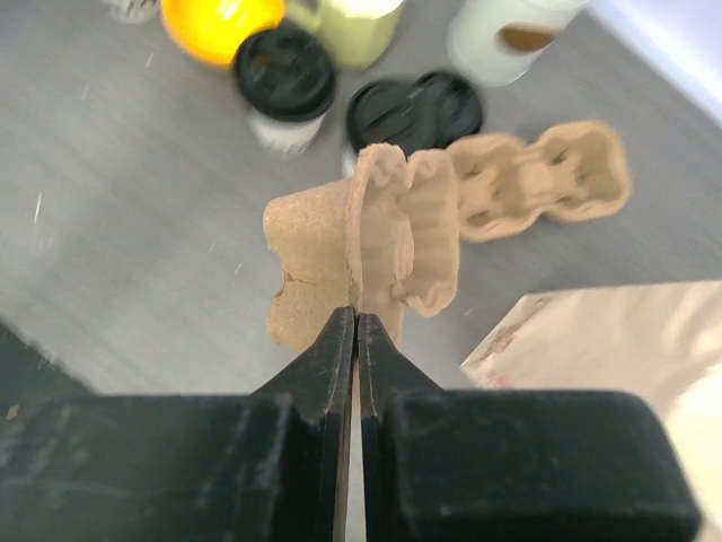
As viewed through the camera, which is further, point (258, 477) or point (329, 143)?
point (329, 143)

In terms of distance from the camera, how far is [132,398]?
3.5 centimetres

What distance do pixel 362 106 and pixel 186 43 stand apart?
19.2 cm

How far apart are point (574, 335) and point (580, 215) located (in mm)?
166

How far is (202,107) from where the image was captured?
1.523ft

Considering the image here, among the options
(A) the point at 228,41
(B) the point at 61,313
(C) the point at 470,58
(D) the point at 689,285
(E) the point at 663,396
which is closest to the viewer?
(E) the point at 663,396

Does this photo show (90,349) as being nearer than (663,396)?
No

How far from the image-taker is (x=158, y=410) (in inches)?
1.34

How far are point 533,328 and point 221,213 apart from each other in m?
0.327

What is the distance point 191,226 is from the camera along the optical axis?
1.471 ft

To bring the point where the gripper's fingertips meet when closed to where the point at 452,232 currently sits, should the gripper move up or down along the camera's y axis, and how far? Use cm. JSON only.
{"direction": "up", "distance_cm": 3.5}

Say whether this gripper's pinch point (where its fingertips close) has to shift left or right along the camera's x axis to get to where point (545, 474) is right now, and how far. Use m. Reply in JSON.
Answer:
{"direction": "right", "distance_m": 0.016}

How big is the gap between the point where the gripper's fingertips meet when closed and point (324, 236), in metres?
0.032

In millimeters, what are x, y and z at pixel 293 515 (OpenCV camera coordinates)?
(-7, 25, 46)

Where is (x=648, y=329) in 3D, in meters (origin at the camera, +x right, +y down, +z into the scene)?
(0.184, 0.038, 0.282)

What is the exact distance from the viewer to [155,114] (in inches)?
17.94

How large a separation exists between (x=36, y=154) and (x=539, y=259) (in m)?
0.540

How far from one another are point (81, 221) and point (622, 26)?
68.2 cm

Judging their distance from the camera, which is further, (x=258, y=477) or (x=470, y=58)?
(x=470, y=58)

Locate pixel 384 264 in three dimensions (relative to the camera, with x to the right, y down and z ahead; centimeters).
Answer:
(0.8, -0.2, 17.5)

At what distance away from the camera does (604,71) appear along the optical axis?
21.63 inches

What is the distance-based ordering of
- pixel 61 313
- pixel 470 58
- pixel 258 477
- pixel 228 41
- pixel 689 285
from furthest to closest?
pixel 470 58, pixel 228 41, pixel 61 313, pixel 689 285, pixel 258 477

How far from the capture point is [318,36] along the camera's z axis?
45.9 cm

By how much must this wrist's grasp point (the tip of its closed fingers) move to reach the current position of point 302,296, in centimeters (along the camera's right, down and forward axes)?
(-2.0, -0.8, 1.9)

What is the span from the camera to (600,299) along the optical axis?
14.01 inches

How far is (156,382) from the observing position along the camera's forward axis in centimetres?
42.6

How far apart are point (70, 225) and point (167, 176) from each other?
10.3cm
